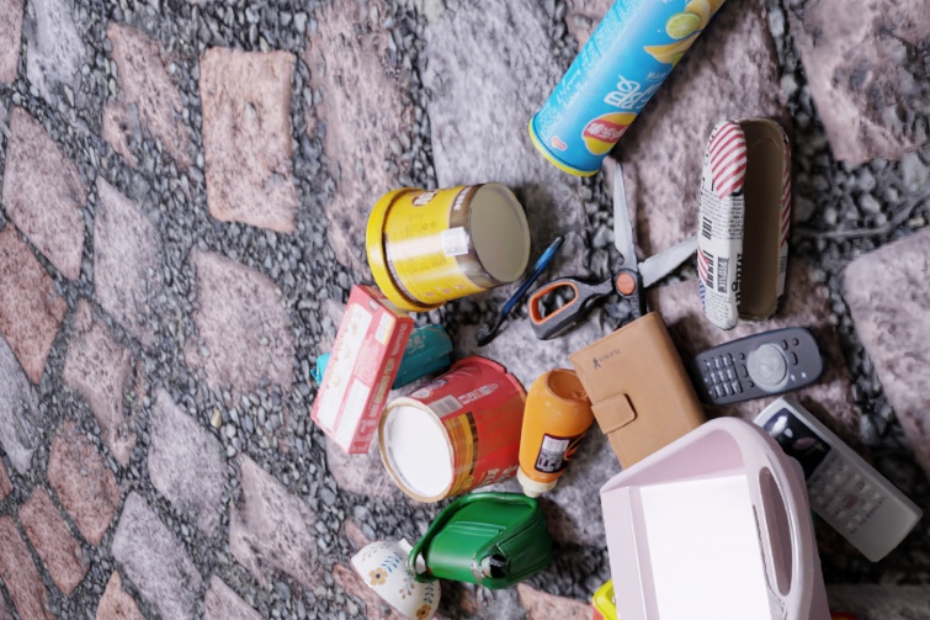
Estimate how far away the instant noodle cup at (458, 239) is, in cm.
105.6
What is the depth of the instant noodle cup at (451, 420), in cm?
113.7
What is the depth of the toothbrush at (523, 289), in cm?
107.3
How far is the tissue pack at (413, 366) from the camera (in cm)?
118.7
